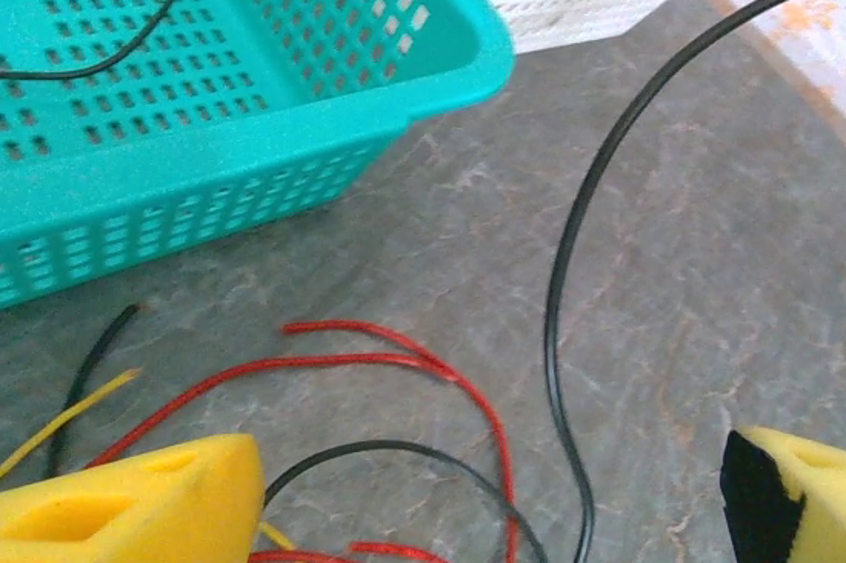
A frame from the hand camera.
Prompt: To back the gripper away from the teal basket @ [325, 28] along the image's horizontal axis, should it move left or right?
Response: right

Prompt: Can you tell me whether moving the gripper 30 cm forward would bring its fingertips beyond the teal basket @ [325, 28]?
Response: yep

